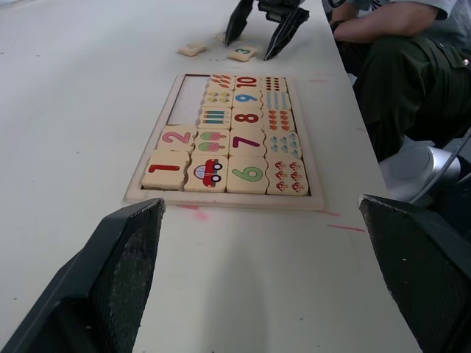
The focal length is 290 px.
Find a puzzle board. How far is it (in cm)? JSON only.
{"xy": [243, 152], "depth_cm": 22.5}
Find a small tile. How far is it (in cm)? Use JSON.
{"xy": [246, 173], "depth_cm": 20.8}
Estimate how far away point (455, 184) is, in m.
0.35
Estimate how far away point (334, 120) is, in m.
0.27
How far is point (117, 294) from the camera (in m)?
0.06
